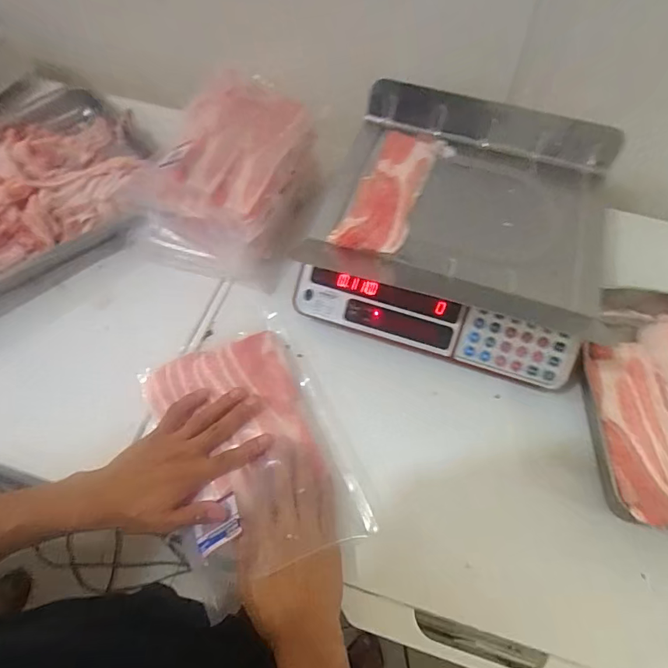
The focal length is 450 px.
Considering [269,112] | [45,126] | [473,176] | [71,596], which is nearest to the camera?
[71,596]

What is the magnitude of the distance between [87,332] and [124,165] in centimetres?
27.3

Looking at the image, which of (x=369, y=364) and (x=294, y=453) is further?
(x=369, y=364)

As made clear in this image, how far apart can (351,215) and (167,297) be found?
27.8 cm

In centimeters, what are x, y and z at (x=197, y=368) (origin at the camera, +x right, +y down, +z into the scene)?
(-17.0, 4.3, 55.5)

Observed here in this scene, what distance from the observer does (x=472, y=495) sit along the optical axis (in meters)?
0.521

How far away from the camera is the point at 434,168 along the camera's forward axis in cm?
59.5

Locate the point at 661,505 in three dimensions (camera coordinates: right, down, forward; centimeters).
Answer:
(34.0, 17.8, 46.2)

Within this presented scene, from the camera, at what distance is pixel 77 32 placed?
0.820 metres

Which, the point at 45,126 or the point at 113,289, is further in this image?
the point at 45,126

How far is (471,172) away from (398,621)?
20.97 inches

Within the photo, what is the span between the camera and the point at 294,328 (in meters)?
0.587

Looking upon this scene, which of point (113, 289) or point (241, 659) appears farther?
point (113, 289)

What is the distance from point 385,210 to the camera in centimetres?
55.7

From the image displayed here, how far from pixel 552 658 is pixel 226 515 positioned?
0.353 m

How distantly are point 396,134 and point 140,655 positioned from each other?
68.0cm

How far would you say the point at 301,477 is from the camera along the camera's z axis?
0.470 meters

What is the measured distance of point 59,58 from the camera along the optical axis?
0.869 metres

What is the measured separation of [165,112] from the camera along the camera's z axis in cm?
85.1

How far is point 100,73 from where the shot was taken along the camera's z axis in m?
0.876

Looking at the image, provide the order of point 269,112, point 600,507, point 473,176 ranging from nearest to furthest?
point 600,507
point 473,176
point 269,112

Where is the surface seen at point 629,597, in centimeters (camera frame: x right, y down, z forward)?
(30.3, 27.0, 45.7)

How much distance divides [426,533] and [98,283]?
0.542 meters
